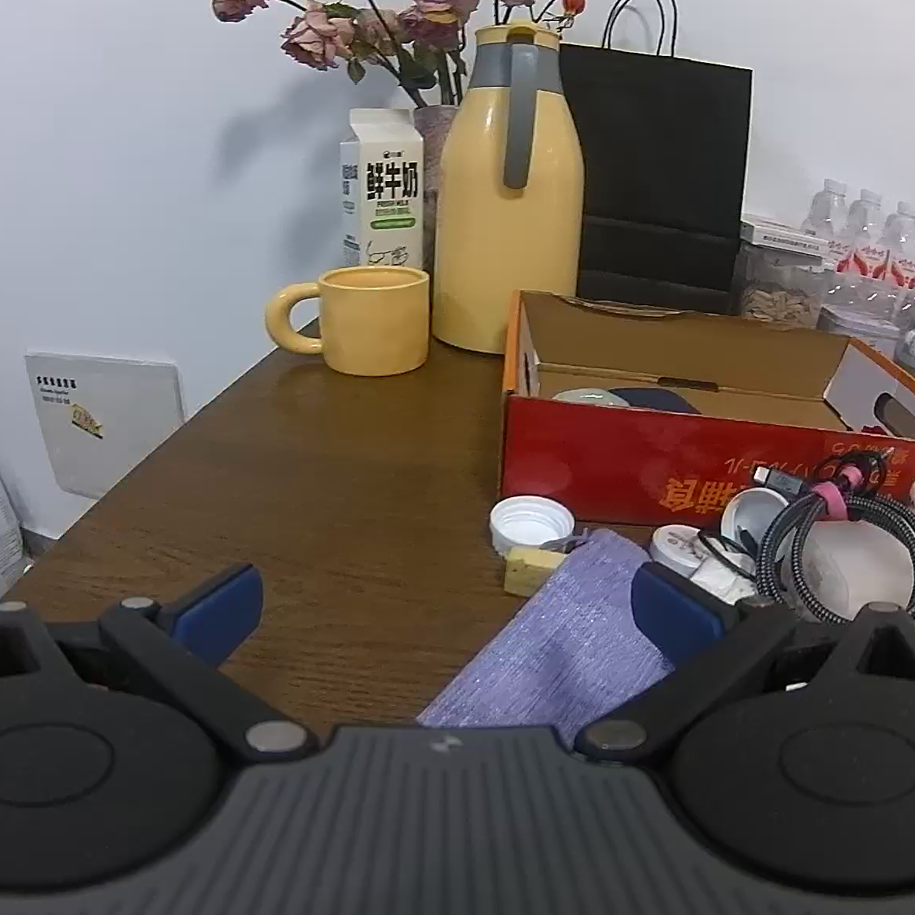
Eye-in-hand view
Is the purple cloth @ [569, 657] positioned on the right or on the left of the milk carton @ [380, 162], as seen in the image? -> Right.
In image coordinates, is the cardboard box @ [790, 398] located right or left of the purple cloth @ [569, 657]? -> Right.
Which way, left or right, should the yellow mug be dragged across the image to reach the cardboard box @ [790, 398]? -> Right.
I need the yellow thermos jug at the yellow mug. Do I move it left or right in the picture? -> Left.
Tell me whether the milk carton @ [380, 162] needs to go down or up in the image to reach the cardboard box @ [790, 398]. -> Down.
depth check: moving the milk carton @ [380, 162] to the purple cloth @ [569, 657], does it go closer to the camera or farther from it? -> Closer.
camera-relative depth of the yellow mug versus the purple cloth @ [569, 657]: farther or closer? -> Farther.
